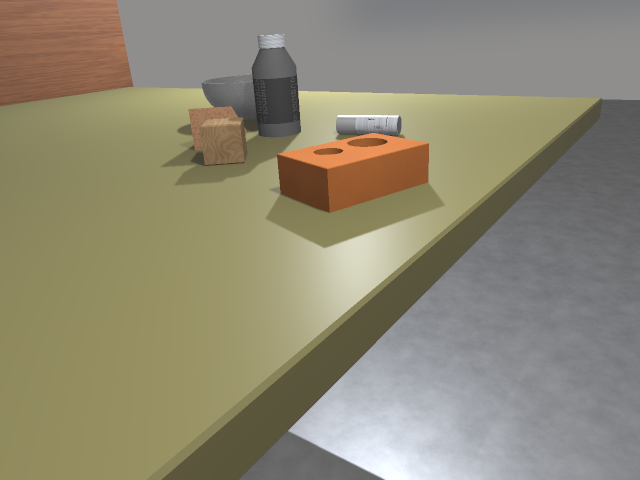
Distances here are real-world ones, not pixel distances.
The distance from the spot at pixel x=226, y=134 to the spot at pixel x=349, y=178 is 17 centimetres.
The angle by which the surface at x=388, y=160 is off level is 90 deg.
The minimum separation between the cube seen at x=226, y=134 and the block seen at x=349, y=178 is 10 centimetres.
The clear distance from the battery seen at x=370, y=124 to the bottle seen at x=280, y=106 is 5 centimetres.
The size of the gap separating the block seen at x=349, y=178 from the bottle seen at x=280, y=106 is 18 centimetres.
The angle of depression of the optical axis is 23 deg.
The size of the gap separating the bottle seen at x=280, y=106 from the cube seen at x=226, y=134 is 8 centimetres.
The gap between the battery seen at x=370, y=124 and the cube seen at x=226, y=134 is 11 centimetres.
